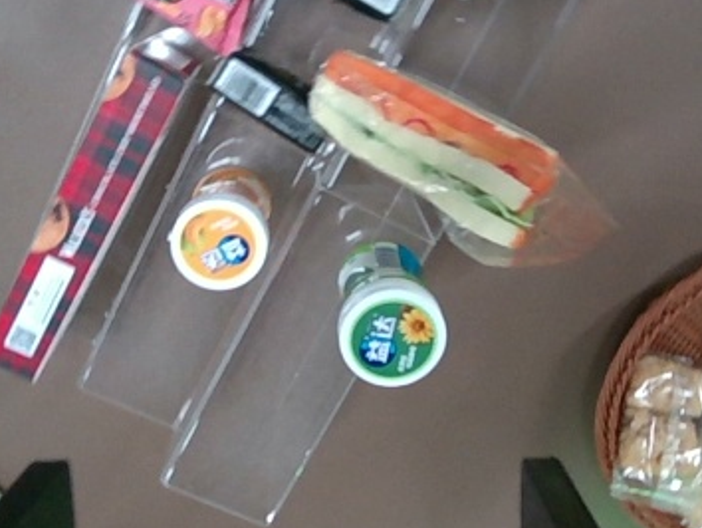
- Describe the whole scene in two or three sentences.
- Packaged snacks and small bottles sit in and around clear plastic trays on a brownish-grey surface. A wrapped sandwich lies across the trays, and a long red plaid box is on the left. A woven basket holding wrapped baked goods is at the right edge.
- Estimate the distance from the camera to the spot at (431, 151). (in cm) Format: JSON
- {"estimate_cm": 37.5}
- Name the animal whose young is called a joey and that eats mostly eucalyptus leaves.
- The koala
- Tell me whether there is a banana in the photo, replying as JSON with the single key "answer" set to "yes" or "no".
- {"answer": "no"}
- How far does the camera sit from the point at (340, 521) (cm)? Format: JSON
- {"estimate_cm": 71.4}
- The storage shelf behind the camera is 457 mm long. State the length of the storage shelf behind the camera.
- 457 mm
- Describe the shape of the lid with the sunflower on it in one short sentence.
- The lid is round.
